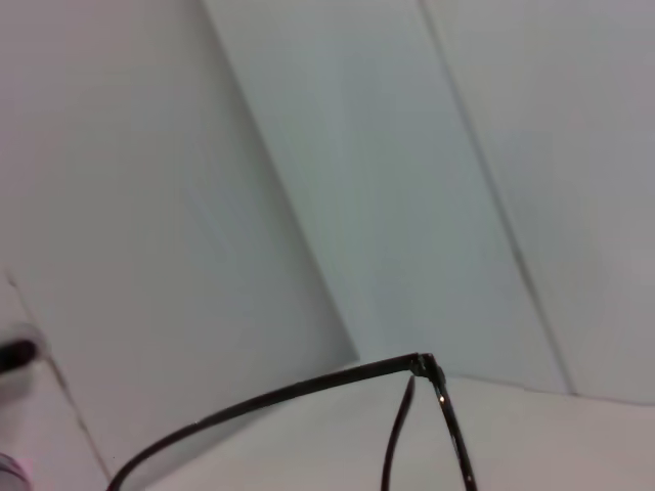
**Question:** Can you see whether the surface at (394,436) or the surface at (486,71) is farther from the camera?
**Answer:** the surface at (394,436)

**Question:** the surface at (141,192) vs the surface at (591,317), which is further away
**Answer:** the surface at (141,192)

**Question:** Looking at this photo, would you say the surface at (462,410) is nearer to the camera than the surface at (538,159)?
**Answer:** nope

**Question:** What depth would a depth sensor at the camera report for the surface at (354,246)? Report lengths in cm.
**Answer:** 80.0 centimetres

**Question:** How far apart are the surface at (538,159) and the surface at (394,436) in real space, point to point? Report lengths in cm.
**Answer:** 33.9 centimetres

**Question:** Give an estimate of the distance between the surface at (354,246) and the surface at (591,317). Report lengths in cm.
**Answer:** 33.6 centimetres

